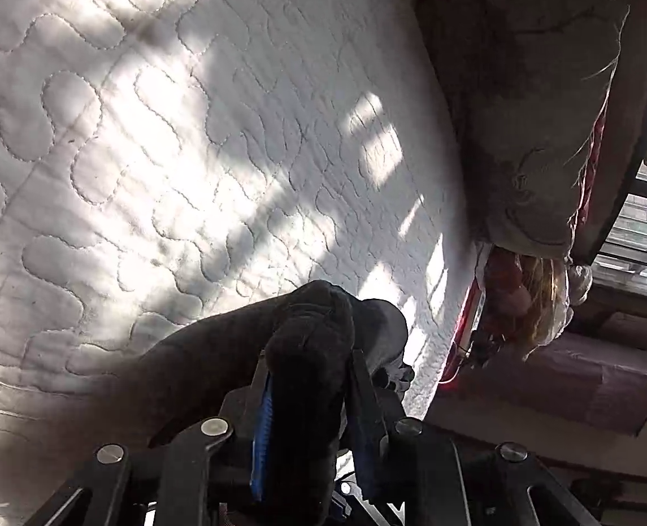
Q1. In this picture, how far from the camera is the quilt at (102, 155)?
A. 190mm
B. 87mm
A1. B

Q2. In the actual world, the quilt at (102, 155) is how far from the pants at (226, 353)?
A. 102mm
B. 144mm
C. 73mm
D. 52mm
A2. A

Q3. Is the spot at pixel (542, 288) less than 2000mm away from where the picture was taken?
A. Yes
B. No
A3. A

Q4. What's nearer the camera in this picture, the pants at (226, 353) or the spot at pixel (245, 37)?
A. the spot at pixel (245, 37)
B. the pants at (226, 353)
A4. A

